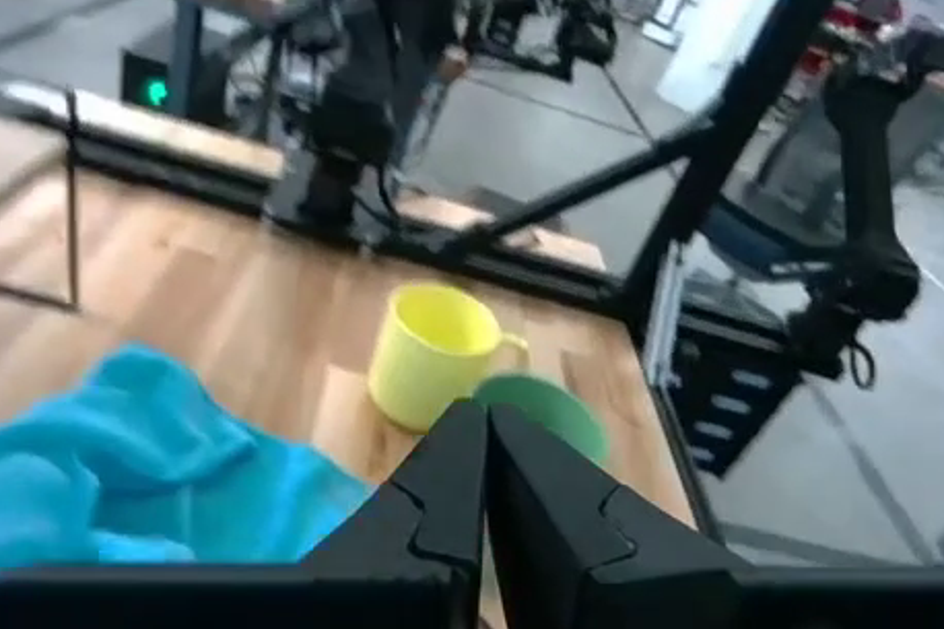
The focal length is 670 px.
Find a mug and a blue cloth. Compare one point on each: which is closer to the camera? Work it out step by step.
Mug: at (425, 310), depth ≈ 54.6 cm
Blue cloth: at (124, 477), depth ≈ 38.4 cm
Depths: 38.4 < 54.6
Closer to the camera: blue cloth
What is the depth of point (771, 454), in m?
2.24
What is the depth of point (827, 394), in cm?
269.3
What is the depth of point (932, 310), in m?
3.84
